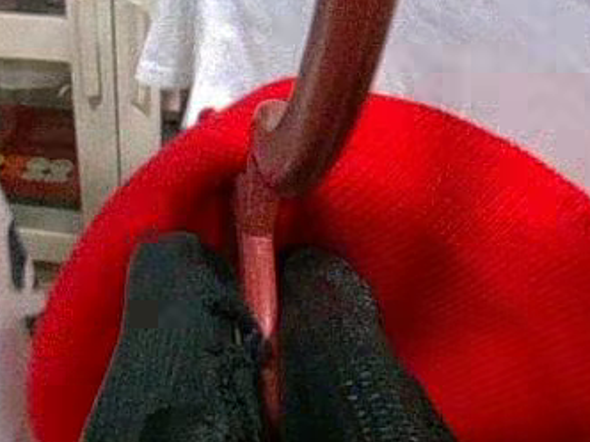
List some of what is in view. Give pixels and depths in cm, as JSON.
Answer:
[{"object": "red cloth", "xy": [541, 375], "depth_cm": 10.4}]

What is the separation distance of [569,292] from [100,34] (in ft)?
2.768

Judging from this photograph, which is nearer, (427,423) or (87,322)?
(427,423)

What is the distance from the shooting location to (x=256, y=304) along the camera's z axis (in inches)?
3.15

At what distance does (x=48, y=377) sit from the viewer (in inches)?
4.24

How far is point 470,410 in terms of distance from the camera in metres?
0.107

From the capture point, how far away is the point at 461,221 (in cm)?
9.9

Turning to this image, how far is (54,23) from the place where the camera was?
0.857 m

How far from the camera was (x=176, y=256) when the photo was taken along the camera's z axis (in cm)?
8.3

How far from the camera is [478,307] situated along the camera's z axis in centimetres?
10.3

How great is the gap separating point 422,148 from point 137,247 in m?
0.039

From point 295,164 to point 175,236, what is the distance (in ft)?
0.099

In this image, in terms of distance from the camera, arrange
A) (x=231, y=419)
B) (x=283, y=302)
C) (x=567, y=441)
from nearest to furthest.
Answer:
(x=231, y=419), (x=283, y=302), (x=567, y=441)

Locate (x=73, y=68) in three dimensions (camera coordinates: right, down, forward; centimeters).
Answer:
(-28.5, -19.8, 88.8)

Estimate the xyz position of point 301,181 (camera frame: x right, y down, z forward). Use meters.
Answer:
(0.000, -0.004, 0.066)

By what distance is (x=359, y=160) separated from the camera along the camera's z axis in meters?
0.094

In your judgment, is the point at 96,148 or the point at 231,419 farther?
the point at 96,148

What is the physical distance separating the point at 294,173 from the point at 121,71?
0.866m
